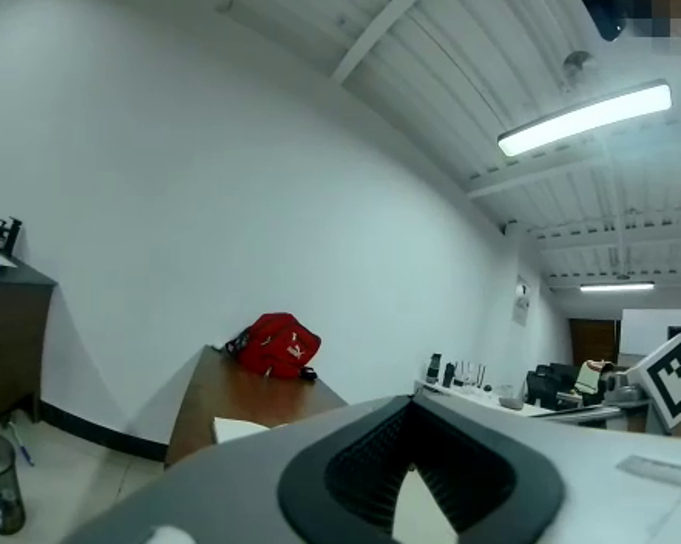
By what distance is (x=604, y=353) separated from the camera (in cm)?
283.4

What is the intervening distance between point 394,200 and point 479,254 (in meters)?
1.279

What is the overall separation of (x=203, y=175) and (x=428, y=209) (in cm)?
170.1

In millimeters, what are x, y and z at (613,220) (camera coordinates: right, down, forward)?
(3139, -707, 1546)

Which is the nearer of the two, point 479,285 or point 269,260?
point 269,260

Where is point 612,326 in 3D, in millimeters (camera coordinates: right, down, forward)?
(5763, 1153, 2801)

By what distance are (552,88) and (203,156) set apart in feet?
7.629

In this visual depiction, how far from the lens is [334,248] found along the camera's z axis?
1539 mm

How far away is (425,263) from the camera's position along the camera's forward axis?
1.891m

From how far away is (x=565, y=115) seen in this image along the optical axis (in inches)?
32.27

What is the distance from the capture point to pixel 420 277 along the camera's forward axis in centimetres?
185.5

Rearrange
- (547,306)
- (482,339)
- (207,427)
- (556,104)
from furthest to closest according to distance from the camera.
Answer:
(547,306), (482,339), (556,104), (207,427)

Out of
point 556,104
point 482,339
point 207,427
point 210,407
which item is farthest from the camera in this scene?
point 482,339

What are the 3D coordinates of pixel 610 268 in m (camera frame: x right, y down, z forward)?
(4.458, -0.150, 2.278)

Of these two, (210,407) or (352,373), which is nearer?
(210,407)

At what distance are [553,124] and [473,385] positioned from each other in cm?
200.8

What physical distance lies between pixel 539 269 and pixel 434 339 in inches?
92.83

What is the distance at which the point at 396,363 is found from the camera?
1684 millimetres

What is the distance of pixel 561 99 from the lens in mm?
1003

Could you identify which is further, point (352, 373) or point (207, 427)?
point (352, 373)

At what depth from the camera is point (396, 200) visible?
179.2 centimetres

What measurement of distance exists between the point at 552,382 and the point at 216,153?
4.232 m

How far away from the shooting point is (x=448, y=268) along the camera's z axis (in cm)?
201.8
